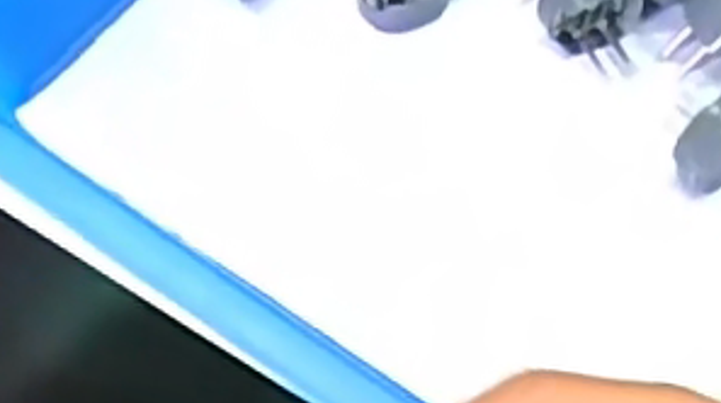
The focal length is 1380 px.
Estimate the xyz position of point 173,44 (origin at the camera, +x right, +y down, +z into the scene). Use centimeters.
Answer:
(-5.5, -4.6, 40.9)

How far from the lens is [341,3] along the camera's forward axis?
41.5cm

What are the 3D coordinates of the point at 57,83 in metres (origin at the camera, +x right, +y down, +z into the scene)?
(-0.087, -0.034, 0.400)

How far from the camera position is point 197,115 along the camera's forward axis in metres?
0.402

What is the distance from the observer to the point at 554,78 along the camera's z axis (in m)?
0.404

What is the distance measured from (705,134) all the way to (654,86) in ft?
0.115

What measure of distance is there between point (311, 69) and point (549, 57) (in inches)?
2.77

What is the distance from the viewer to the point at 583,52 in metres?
0.403

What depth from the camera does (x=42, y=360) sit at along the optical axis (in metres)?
1.070

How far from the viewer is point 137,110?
400 millimetres

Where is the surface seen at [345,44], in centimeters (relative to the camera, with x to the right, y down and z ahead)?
(-0.4, -4.6, 41.1)

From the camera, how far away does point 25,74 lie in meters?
0.395

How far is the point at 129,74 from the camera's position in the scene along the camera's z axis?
15.93 inches

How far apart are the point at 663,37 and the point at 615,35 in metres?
0.014

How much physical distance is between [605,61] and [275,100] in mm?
97

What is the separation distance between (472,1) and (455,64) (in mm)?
21

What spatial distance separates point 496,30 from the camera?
1.346 feet
